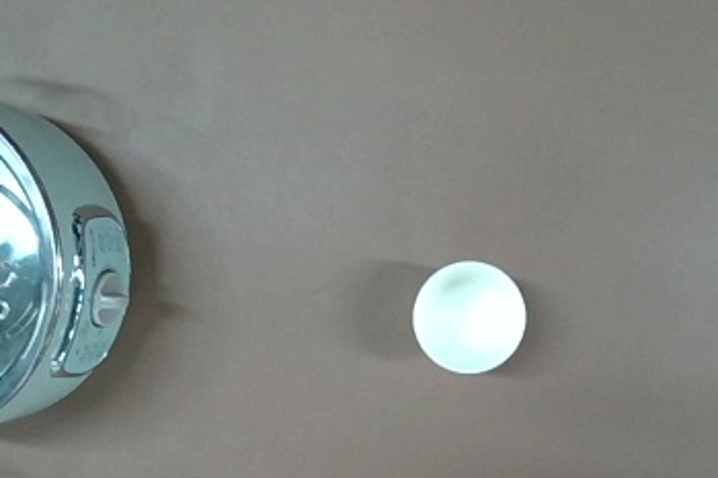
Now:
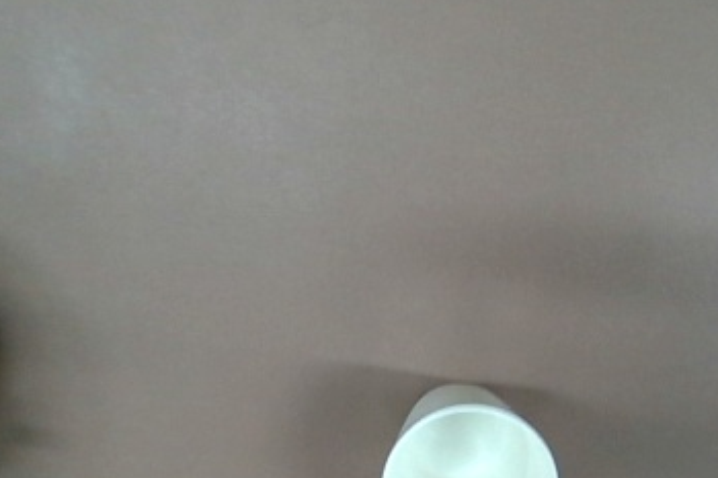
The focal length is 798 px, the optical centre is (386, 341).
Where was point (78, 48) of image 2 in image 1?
[221, 52]
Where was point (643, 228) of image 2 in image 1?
[584, 170]
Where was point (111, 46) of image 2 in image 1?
[242, 51]
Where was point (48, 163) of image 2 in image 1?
[197, 125]
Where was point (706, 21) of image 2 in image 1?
[621, 37]
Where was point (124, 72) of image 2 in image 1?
[249, 68]
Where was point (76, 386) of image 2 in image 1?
[206, 275]
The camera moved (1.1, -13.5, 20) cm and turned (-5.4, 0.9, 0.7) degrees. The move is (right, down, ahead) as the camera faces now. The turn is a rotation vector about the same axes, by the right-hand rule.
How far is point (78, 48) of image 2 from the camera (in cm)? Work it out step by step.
Same point in image 1: (221, 52)
Lens distortion: small
With the camera's turn undone = (221, 52) rotated by (5.4, -0.9, -0.7) degrees = (197, -35)
Parallax in x = 197 − 78 = 119 px
Pixels from centre = 197 − 386 = -189 px
Depth = (focal length × move right − pixels from centre × move ahead) ÷ parallax = (798 × 1.1 − (-189) × 20) ÷ 119 = (877.8 − (-3780)) ÷ 119 = 4657.8 ÷ 119 = 39.1 cm
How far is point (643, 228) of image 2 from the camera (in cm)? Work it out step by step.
Same point in image 1: (584, 170)
Lens distortion: small
With the camera's turn undone = (584, 170) rotated by (5.4, -0.9, -0.7) degrees = (573, 88)
Parallax in y = 88 − 228 = -140 px
Pixels from centre = 88 − 341 = -253 px
Depth = (focal length × move down − pixels from centre × move ahead) ÷ parallax = (798 × (-13.5) − (-253) × 20) ÷ (-140) = (-10773 − (-5060)) ÷ (-140) = -5713 ÷ (-140) = 40.8 cm
